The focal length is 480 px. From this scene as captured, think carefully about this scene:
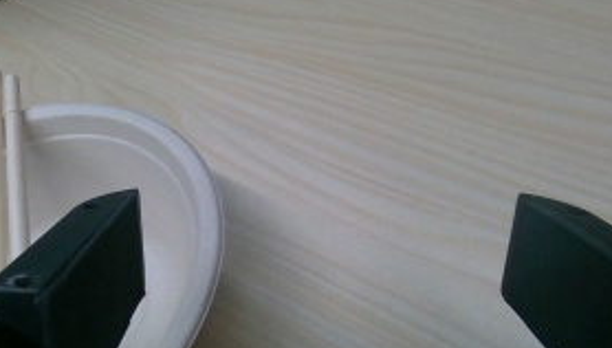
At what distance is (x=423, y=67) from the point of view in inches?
9.66

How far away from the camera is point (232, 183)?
20.8 cm

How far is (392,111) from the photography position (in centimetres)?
22.9

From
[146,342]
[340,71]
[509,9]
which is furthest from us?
[509,9]

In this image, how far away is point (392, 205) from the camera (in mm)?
197

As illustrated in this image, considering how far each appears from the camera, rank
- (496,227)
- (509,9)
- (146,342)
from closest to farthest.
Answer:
(146,342)
(496,227)
(509,9)

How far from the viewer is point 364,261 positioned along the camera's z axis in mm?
183

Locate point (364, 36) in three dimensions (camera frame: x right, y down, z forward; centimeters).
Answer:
(3.1, -7.5, 26.4)

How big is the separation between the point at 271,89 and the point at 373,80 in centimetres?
5.1

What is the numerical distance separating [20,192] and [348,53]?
0.558 ft

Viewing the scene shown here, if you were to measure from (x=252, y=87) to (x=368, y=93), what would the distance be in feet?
0.194

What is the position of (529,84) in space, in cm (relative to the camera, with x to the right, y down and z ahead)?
(10.5, -4.2, 23.3)

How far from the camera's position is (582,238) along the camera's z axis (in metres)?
0.080

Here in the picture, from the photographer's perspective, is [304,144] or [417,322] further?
[304,144]

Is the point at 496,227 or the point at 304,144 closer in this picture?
the point at 496,227

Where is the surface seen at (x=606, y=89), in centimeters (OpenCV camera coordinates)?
(13.7, -3.9, 22.7)

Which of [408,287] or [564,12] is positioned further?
[564,12]

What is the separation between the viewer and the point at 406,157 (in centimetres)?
21.1

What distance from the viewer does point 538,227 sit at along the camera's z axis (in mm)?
90

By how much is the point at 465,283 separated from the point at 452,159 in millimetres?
57

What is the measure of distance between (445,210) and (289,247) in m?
0.064

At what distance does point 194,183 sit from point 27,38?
0.208m

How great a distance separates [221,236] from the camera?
0.144 m
